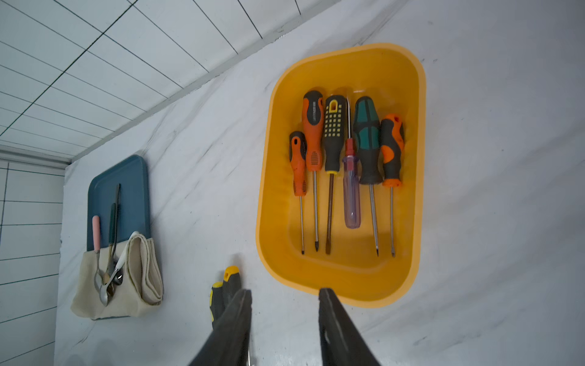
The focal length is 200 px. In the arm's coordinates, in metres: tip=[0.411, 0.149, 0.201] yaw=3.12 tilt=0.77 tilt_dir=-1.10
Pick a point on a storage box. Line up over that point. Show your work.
Storage box: pixel (348, 272)
Where the gripper would land: (345, 254)
Gap right in the image ≈ 0.003 m
Gap up in the image ≈ -0.018 m
Image right, in the arm's axes = (cos(yaw), sin(yaw)) = (cos(3.12), sin(3.12)) = (-1.000, 0.022)
Image up, in the arm's axes = (-sin(yaw), cos(yaw)) = (-0.022, -1.000)
Move = gap right × image right + gap up × image up = 0.003 × (-1.000, 0.022) + (-0.018) × (-0.022, -1.000) = (-0.003, 0.018) m
Target = tip + move = (0.411, 0.149) + (-0.003, 0.018) = (0.408, 0.167) m
Length of the move = √((-0.003)² + 0.018²) = 0.018 m
Lined up already (within 0.02 m)? 0.018 < 0.02, so yes
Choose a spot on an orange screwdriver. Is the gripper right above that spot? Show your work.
Orange screwdriver: pixel (312, 126)
Where the gripper would land: (345, 254)
Gap right in the image ≈ -0.029 m
Gap up in the image ≈ 0.151 m
Image right, in the arm's axes = (cos(yaw), sin(yaw)) = (cos(3.12), sin(3.12)) = (-1.000, 0.022)
Image up, in the arm's axes = (-sin(yaw), cos(yaw)) = (-0.022, -1.000)
Move = gap right × image right + gap up × image up = -0.029 × (-1.000, 0.022) + 0.151 × (-0.022, -1.000) = (0.026, -0.152) m
Target = tip + move = (0.411, 0.149) + (0.026, -0.152) = (0.437, -0.003) m
Length of the move = √(0.026² + (-0.152)²) = 0.154 m
Lined up (within 0.02 m)? 0.154 ≥ 0.02, so no
